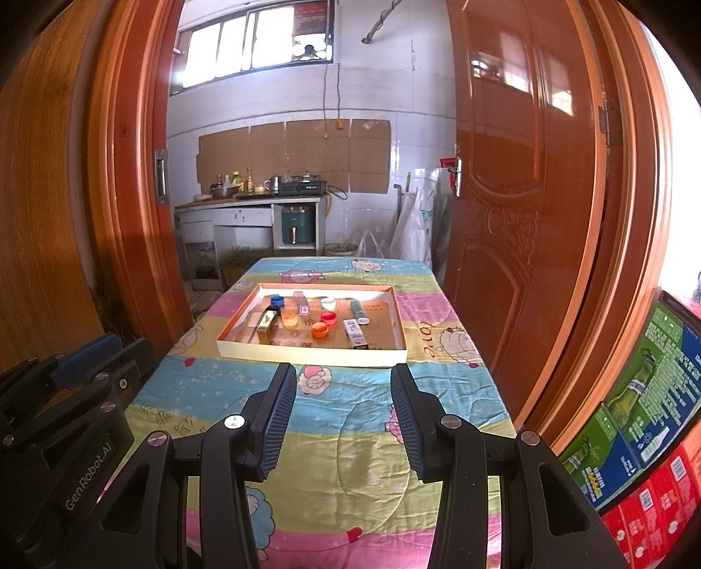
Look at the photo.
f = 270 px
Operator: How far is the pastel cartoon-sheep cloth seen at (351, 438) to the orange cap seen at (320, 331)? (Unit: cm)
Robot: 22.0 cm or so.
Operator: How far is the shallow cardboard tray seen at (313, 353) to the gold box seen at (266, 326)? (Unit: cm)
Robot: 11.7 cm or so.
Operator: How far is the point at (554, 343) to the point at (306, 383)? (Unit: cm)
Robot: 55.6 cm or so.
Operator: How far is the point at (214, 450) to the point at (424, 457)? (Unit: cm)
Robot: 6.3 cm or so.
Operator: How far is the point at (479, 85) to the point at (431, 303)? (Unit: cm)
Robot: 87.5 cm or so.
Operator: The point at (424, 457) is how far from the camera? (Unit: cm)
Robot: 6.9 cm or so.
